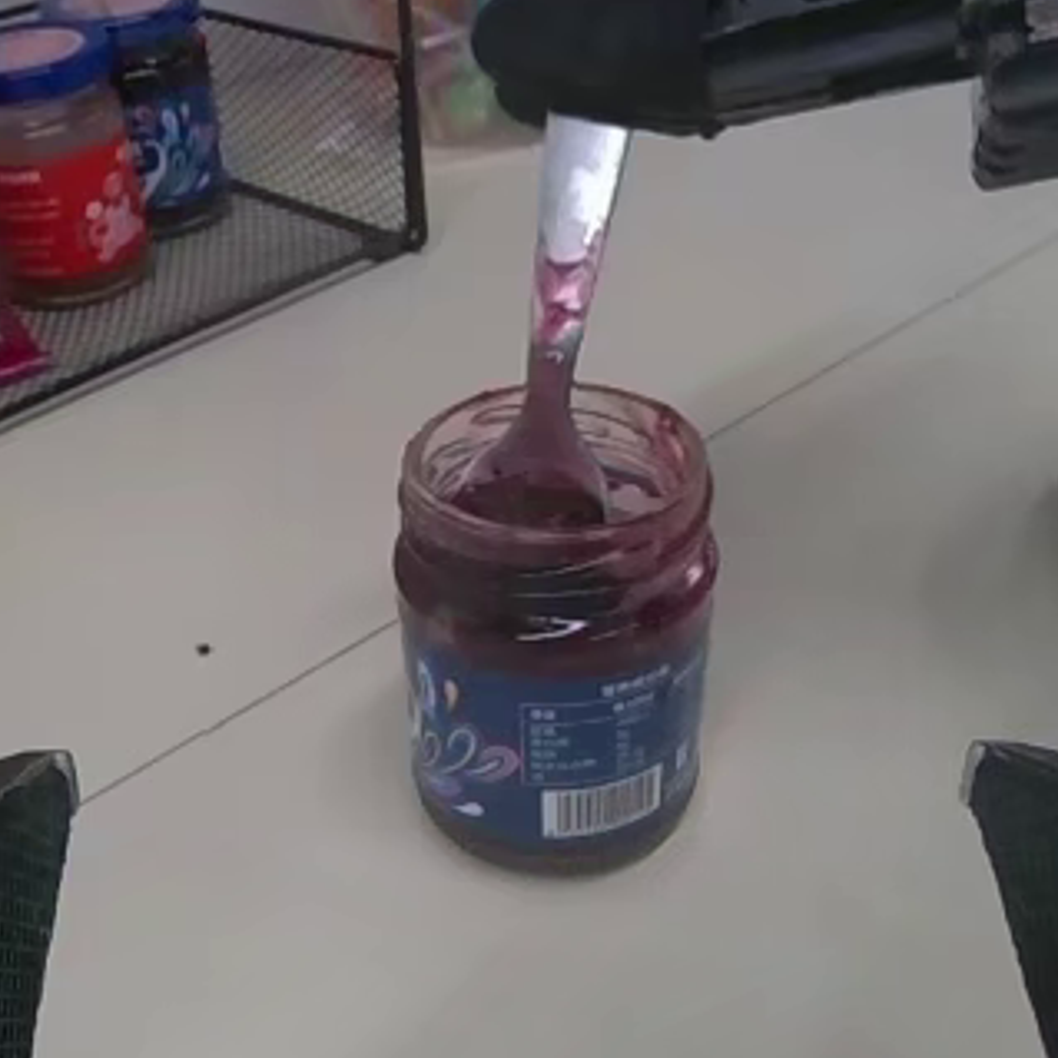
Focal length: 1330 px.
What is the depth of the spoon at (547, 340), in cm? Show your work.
Actual size ≈ 7.0 cm
Edges: (536, 517), (561, 117)
Size in pixels = √((561 - 536)² + (517 - 117)²) = 401 px
Depth = focal length · actual size / size in pixels = 1330 · 7.0 / 401 = 23.2 cm
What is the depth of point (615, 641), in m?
0.227
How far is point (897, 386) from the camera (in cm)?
39.8
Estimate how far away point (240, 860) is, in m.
0.269
